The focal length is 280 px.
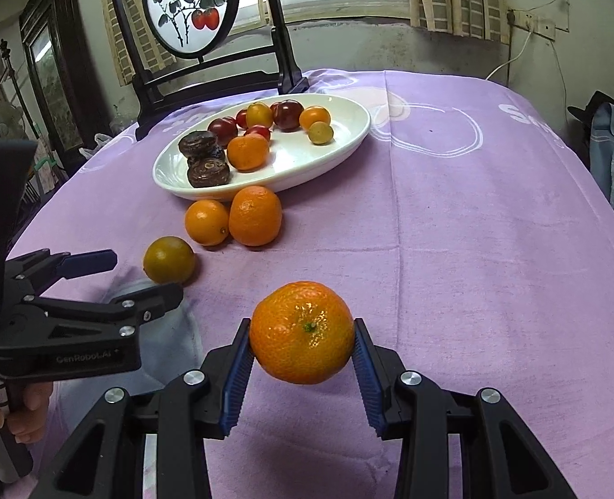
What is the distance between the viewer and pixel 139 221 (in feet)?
0.870

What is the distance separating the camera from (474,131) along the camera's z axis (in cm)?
27.1

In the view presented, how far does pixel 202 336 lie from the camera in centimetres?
16.4

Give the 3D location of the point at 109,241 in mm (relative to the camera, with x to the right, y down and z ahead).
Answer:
(-221, -10, 253)

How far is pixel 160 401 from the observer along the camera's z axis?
0.061 m

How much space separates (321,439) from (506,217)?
0.208 m

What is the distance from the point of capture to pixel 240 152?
257mm

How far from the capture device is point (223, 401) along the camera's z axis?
69 millimetres

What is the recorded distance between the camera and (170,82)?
3.483 feet

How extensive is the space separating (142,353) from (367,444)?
156 mm

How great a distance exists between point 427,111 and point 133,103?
1.550 metres

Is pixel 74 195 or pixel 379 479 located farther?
pixel 74 195

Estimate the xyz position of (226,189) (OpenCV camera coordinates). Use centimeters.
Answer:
(-6.2, -4.7, 20.5)

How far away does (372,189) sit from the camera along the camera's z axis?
0.233m

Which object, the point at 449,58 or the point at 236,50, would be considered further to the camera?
the point at 236,50

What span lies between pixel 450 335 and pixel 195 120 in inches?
20.19

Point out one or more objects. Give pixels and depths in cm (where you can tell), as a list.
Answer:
- mandarin (302, 332): 9.5 cm
- round screen (190, 0)
